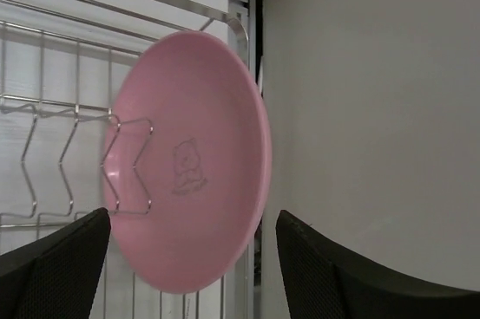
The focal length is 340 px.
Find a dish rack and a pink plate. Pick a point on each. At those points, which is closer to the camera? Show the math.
Dish rack: pixel (30, 55), depth ≈ 30.7 cm
Pink plate: pixel (202, 166), depth ≈ 26.3 cm
Depths: 26.3 < 30.7
Closer to the camera: pink plate
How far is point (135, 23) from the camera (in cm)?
35.8
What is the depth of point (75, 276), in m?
0.110
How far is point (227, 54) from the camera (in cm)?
21.5
